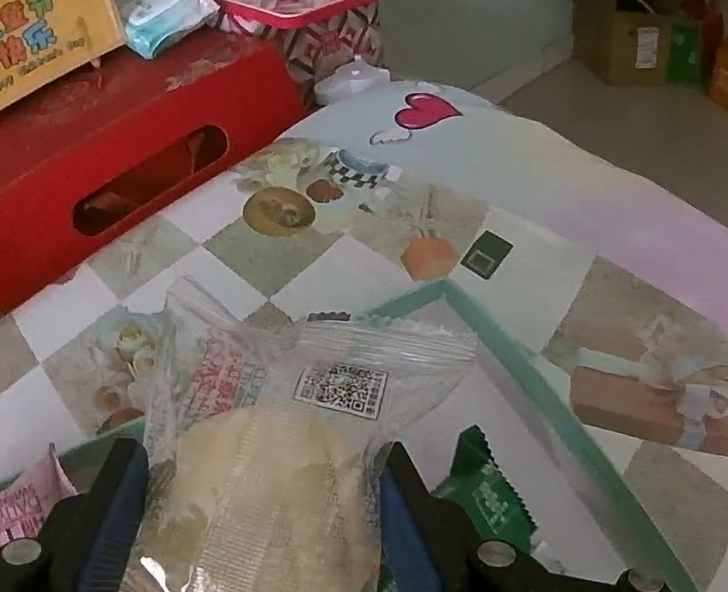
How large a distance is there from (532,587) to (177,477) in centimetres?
8.4

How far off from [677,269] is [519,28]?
3.796 feet

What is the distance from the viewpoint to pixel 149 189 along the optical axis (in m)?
0.404

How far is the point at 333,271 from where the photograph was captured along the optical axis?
296 millimetres

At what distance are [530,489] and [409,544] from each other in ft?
0.440

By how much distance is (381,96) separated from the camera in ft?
1.369

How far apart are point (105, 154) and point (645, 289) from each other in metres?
0.384

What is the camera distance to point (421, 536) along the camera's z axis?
85mm

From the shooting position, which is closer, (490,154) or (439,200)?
(439,200)

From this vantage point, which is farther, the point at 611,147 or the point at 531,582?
the point at 611,147

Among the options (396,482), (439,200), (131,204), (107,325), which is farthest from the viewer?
(131,204)

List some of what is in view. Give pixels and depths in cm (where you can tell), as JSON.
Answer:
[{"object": "green packet", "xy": [487, 500], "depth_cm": 16.9}, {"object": "clear wrapper", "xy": [278, 505]}, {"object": "tray", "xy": [520, 362], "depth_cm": 22.0}]

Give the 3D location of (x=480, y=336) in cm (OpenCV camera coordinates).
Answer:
(5.4, 1.8, 23.9)

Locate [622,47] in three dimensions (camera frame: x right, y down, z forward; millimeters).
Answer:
(764, -683, 1253)

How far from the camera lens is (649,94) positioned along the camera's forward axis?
1318 mm

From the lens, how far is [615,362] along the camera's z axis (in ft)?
0.764

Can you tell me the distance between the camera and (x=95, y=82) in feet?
1.441

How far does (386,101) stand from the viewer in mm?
412
